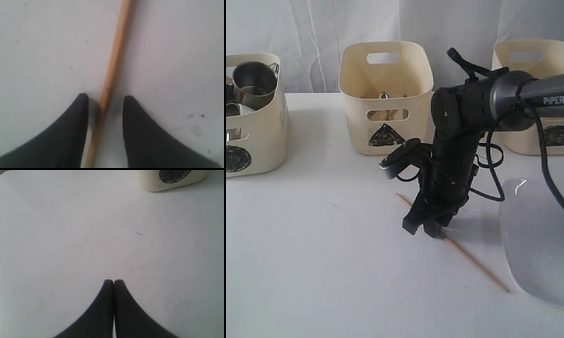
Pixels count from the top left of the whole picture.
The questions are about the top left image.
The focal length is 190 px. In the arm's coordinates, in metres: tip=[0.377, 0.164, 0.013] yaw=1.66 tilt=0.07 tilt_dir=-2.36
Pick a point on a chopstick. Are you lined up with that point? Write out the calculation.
Chopstick: pixel (116, 53)
Spot straight below the gripper: (106, 112)
Error right in the image ≈ 0.006 m
Error up in the image ≈ 0.040 m
Image right, in the arm's axes = (cos(yaw), sin(yaw)) = (cos(1.66), sin(1.66)) = (-0.089, 0.996)
Image up, in the arm's axes = (-sin(yaw), cos(yaw)) = (-0.996, -0.089)
Move = error right · image right + error up · image up = 0.006 · (-0.089, 0.996) + 0.040 · (-0.996, -0.089) = (-0.040, 0.002) m
Target = tip + move = (0.377, 0.164) + (-0.040, 0.002) = (0.337, 0.166) m
Length of the move = √((-0.040)² + 0.002²) = 0.040 m
Lined up (within 0.02 m)? 0.040 ≥ 0.02, so no
